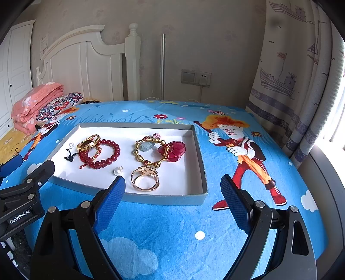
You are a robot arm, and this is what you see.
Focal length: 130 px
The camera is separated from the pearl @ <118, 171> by 20.6 cm.
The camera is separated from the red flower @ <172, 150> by 22.8 cm.
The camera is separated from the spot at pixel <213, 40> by 55.7 cm.
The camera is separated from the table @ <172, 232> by 13.7 cm.
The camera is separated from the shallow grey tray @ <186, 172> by 21.7 cm.
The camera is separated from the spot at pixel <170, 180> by 20.4 cm.
